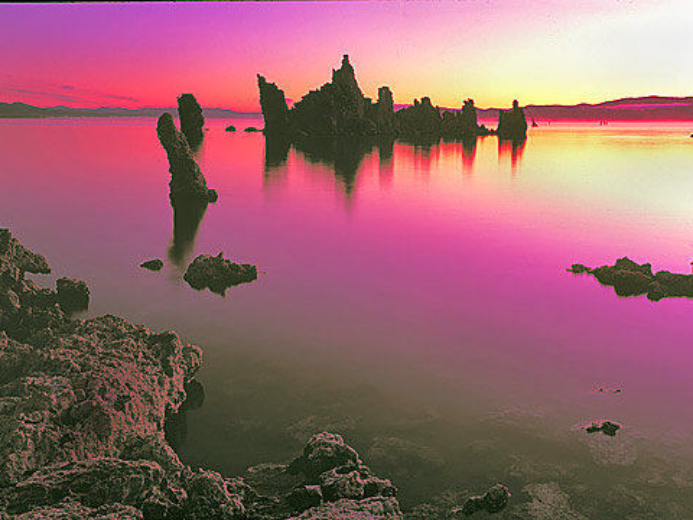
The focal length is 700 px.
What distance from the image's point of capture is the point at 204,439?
1442 centimetres

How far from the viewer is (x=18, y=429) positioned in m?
12.1

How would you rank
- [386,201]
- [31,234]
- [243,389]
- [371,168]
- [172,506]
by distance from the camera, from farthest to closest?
[371,168]
[386,201]
[31,234]
[243,389]
[172,506]

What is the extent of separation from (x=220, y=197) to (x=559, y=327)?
131 feet

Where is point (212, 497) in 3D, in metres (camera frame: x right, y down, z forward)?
(-1.96, 3.63, 11.15)

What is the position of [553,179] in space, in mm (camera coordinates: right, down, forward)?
(21057, -8131, 68415)

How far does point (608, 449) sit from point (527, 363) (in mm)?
5097

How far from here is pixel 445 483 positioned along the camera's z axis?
12009mm

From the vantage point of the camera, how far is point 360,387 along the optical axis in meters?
16.6

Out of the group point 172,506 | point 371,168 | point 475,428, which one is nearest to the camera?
point 172,506

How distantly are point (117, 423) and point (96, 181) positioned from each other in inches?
2312

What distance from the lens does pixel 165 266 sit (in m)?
31.7

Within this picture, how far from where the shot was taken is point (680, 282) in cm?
2438

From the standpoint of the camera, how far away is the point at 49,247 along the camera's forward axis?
36.6 meters

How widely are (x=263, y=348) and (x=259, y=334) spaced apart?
4.57ft

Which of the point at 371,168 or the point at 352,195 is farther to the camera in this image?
the point at 371,168

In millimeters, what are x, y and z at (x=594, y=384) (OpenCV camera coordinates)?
(5977, 3015, 16131)

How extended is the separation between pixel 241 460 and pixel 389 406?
11.7ft

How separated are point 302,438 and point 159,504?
3675 mm

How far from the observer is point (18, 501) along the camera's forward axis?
431 inches

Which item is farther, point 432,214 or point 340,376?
point 432,214

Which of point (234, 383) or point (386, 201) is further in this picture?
point (386, 201)

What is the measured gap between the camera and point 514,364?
58.3 feet
